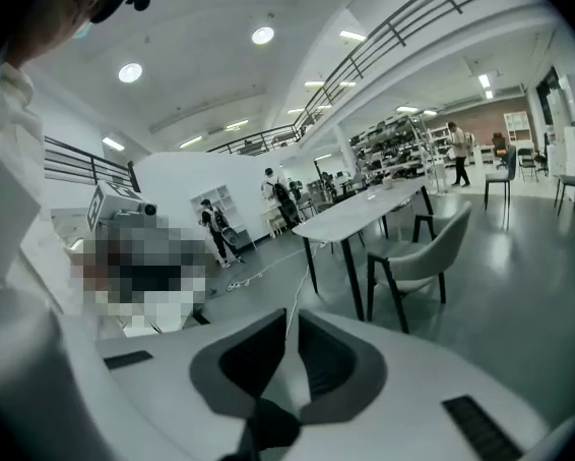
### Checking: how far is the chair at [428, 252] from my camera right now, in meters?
The camera is 0.44 m from the chair at [428, 252].

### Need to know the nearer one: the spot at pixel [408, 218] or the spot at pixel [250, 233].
The closer one is the spot at pixel [408, 218].

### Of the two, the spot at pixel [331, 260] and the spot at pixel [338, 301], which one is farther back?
The spot at pixel [331, 260] is the farther one.

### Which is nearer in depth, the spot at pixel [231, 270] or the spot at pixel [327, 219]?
The spot at pixel [327, 219] is closer.

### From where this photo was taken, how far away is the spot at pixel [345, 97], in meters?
The spot at pixel [345, 97] sits about 2.86 m away.

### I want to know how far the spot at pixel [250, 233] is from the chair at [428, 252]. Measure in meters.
Roughly 3.96 m in a straight line.

